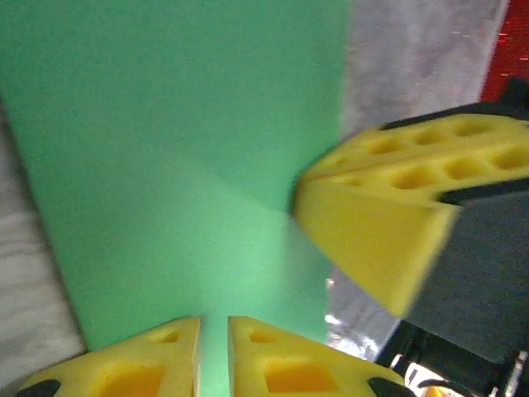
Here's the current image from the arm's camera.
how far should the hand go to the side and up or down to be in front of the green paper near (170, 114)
Aiming the tool tip at the green paper near (170, 114) without moving forward requires 0.8 centimeters to the left and 5.2 centimeters up.

